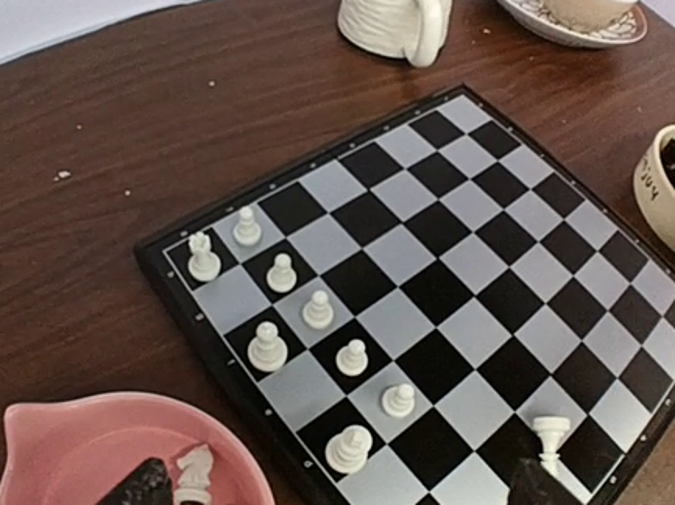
Measured from the camera, the closer of the spot at (x=582, y=111) and the spot at (x=560, y=360) is the spot at (x=560, y=360).
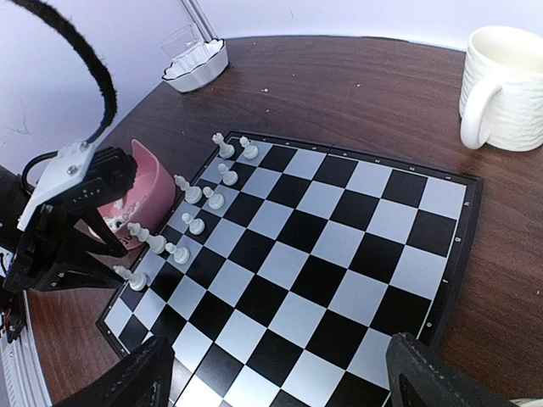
Measured from the camera, the closer of the spot at (x=433, y=156) and the spot at (x=468, y=235) is the spot at (x=468, y=235).
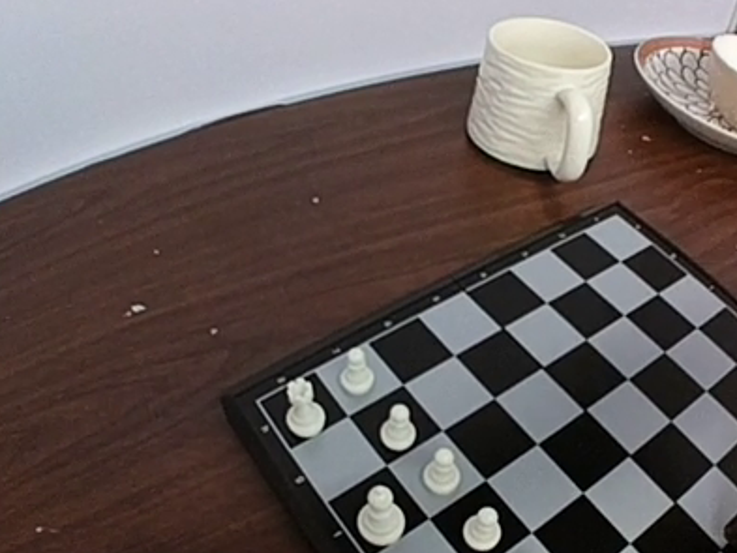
Measured from the camera, the closer of the spot at (x=323, y=364) and the spot at (x=353, y=53) is the spot at (x=323, y=364).
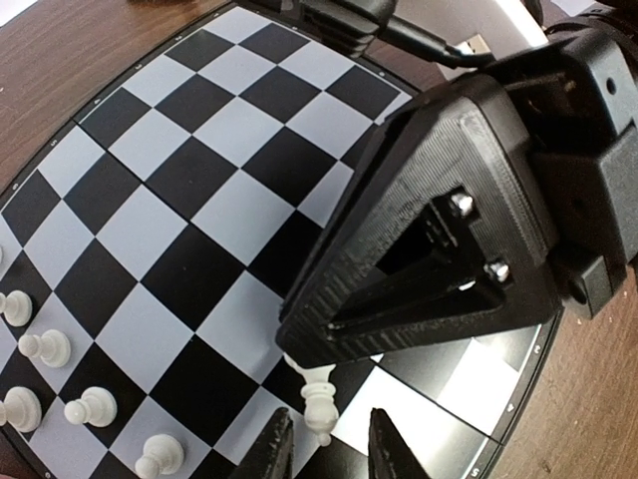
Measured from the camera, the closer of the spot at (x=157, y=146) and the spot at (x=347, y=205) is the spot at (x=347, y=205).
